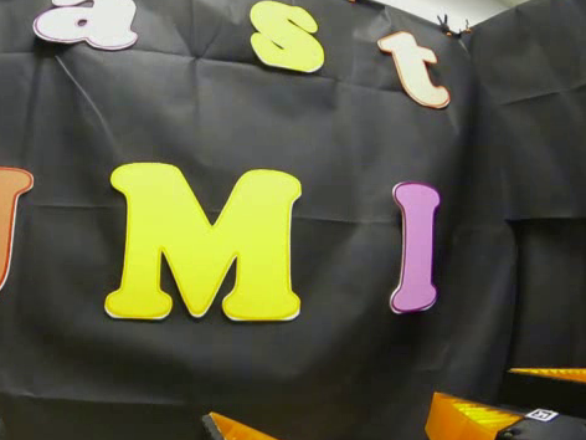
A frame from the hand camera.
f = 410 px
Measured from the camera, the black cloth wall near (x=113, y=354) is 54 centimeters away.
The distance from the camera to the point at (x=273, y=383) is 64 centimeters.
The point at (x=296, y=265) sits 71 centimeters from the camera.
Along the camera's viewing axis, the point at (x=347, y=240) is 77 centimeters out.
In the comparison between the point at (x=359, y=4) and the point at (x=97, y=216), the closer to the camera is the point at (x=97, y=216).
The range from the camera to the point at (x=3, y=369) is 46 centimeters.
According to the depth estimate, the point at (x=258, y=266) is 68 centimeters from the camera.
